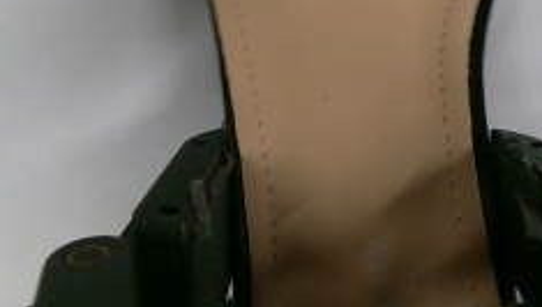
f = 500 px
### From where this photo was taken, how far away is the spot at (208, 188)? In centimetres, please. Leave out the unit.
7.8

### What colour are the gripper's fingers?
Black

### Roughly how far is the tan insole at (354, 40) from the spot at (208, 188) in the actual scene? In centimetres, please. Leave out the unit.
3.5

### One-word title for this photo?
Grasp

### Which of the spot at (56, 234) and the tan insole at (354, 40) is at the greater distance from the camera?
spot at (56, 234)

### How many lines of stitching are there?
There are two lines of stitching.

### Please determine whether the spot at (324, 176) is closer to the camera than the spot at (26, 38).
yes

